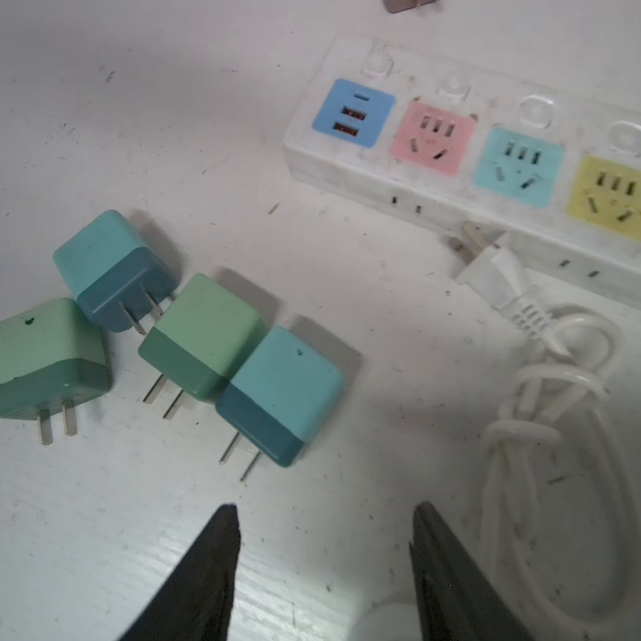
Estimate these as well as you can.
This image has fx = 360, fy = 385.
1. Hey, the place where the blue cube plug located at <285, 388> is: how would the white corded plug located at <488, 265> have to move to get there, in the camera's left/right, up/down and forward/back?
9.0 cm to the left, then 5.0 cm down, then 1.1 cm back
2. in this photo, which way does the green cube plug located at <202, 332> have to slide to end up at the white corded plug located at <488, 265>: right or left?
Right
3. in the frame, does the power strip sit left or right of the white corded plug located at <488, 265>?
Right
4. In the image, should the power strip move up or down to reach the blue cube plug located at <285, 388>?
Down
